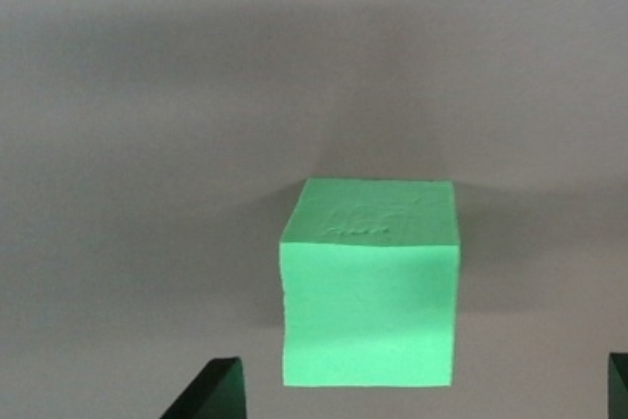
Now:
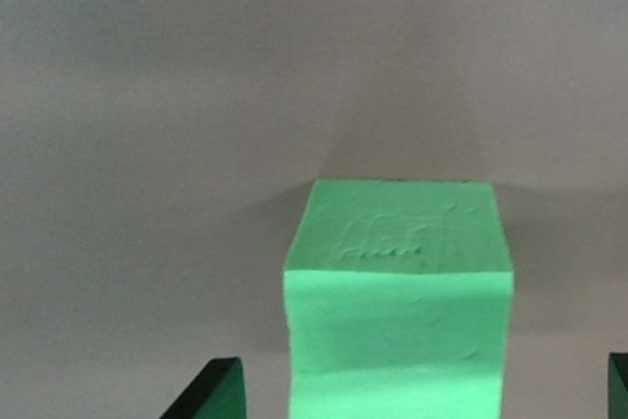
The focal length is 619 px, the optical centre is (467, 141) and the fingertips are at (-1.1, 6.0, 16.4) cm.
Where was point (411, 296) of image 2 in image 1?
[380, 264]
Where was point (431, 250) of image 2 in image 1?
[396, 230]
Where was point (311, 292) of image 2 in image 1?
[300, 260]
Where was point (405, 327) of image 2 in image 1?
[375, 290]
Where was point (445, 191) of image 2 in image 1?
[413, 188]
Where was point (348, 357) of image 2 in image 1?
[329, 315]
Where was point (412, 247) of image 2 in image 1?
[381, 228]
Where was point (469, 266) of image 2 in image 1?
[425, 241]
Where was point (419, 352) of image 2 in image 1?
[387, 311]
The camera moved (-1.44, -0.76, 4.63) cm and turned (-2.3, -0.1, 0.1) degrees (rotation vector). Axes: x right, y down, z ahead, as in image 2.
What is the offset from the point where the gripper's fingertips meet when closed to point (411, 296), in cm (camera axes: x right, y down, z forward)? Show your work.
Match in image 1: (380, 264)
Lens distortion: small
Without the rotation = (380, 264) rotated by (2.3, 0.1, -0.1) degrees = (382, 238)
Shift in y = 238 − 296 = -58 px
Pixels from centre = 238 − 141 = 97 px
Depth = (focal length × move down − pixels from centre × move ahead) ÷ shift = (619 × (-0.76) − 97 × 4.63) ÷ (-58) = (-470.44 − 449.11) ÷ (-58) = -919.55 ÷ (-58) = 15.9 cm
Right of the camera = (x − centre x) × depth ÷ focal length = (411 − 467) × 15.9 ÷ 619 = -1.4 cm
Down from the camera = (y − centre y) × depth ÷ focal length = (296 − 141) × 15.9 ÷ 619 = 4.0 cm
From the fingertips = (right, down, depth) − fingertips = (-1.4, 4.0, 15.9) − (-1.1, 6.0, 16.4) = (-0.3, -2.0, -0.5) cm
Between the fingers? no
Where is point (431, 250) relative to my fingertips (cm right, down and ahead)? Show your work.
Match in image 1: (396, 230)
Lens distortion: small
Without the rotation = (396, 230) rotated by (2.3, 0.1, -0.1) degrees = (398, 205)
Shift in y = 205 − 250 = -45 px
Pixels from centre = 205 − 141 = 64 px
Depth = (focal length × move down − pixels from centre × move ahead) ÷ shift = (619 × (-0.76) − 64 × 4.63) ÷ (-45) = (-470.44 − 296.32) ÷ (-45) = -766.76 ÷ (-45) = 17.0 cm
Right of the camera = (x − centre x) × depth ÷ focal length = (431 − 467) × 17.0 ÷ 619 = -1.0 cm
Down from the camera = (y − centre y) × depth ÷ focal length = (250 − 141) × 17.0 ÷ 619 = 3.0 cm
From the fingertips = (right, down, depth) − fingertips = (-1.0, 3.0, 17.0) − (-1.1, 6.0, 16.4) = (0.1, -3.0, 0.6) cm
Between the fingers? no
